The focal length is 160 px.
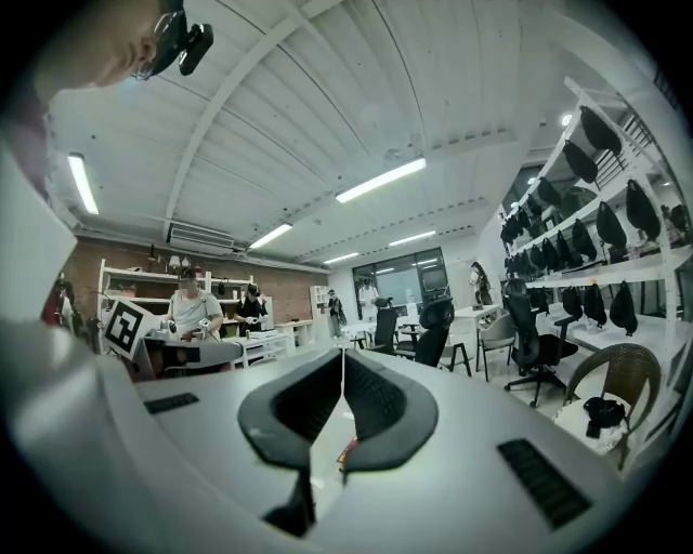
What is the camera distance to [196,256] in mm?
2918

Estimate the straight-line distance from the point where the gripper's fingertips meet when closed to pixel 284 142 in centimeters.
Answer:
209.2

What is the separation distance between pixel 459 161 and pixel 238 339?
416.0 cm

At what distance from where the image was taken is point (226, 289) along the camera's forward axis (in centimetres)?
308.3

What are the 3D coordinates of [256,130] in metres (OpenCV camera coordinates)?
(-0.910, -1.427, 1.213)

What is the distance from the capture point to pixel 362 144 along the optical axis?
1.613 m

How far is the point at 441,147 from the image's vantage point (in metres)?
1.621

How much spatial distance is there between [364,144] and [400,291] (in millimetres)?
4223

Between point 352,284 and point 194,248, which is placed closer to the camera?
point 194,248

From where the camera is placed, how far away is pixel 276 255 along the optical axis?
15.730 feet

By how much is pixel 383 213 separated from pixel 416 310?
3100mm

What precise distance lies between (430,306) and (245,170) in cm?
244.2

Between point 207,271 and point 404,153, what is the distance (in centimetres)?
444.1

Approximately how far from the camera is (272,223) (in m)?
3.068

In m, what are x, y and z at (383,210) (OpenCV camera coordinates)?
(0.761, -1.228, 3.131)

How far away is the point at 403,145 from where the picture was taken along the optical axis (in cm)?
163.6

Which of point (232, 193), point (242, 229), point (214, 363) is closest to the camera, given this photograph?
point (214, 363)

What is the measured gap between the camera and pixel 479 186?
7.808 ft

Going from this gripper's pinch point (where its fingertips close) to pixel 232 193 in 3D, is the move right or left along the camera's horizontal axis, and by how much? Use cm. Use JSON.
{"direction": "left", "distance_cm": 169.4}

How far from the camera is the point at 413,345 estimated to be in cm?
202.6

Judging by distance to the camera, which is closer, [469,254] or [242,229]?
[242,229]

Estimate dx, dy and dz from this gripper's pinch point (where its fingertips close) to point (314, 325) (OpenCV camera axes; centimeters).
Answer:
(-102.6, 171.6, 502.6)

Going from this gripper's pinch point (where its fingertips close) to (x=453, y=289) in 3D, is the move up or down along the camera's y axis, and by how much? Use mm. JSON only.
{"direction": "down", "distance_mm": 463}

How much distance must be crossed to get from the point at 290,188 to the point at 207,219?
1.788 meters

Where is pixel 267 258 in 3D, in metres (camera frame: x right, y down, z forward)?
(-2.254, -0.380, 4.434)

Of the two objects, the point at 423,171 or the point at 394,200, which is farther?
the point at 394,200

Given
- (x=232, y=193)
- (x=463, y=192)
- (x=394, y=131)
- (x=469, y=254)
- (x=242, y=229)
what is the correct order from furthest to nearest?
(x=469, y=254), (x=242, y=229), (x=463, y=192), (x=232, y=193), (x=394, y=131)
